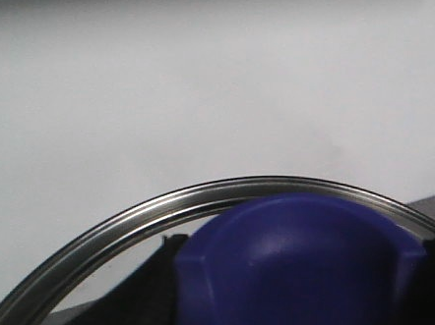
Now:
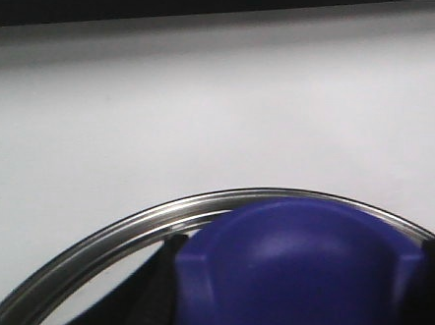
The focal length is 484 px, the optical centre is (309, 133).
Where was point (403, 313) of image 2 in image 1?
on the gripper
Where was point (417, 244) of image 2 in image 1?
on the gripper
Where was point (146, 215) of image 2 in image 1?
moved
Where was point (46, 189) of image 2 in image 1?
out of view
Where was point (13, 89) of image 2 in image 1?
out of view
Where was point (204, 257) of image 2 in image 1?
on the gripper
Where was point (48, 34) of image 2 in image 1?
out of view
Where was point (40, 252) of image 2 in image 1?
out of view
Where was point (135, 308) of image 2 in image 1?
on the gripper
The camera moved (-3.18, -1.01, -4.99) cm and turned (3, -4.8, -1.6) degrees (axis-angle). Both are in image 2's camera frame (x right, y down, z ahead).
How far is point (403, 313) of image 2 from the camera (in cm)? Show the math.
Match in image 1: it moves with the camera, so can't triangulate
Estimated depth ≈ 10.2 cm
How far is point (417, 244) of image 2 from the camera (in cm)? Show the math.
Match in image 1: it moves with the camera, so can't triangulate
Estimated depth ≈ 10.7 cm
